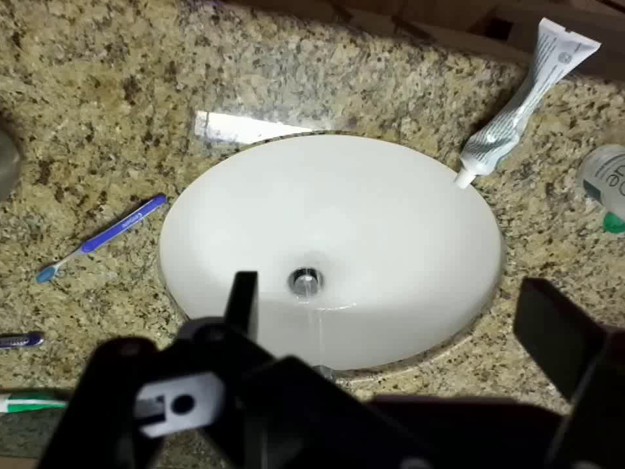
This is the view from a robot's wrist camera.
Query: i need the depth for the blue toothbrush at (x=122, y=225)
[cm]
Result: Approx. 50.7 centimeters
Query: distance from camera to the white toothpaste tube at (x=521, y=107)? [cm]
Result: Approx. 45.2 centimeters
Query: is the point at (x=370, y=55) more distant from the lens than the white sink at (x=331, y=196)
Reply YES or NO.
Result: NO
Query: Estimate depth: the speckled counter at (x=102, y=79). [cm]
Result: Approx. 44.3 centimeters
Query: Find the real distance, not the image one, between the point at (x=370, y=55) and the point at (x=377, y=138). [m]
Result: Approx. 0.081 meters
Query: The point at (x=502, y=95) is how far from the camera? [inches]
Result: Approx. 18.6 inches
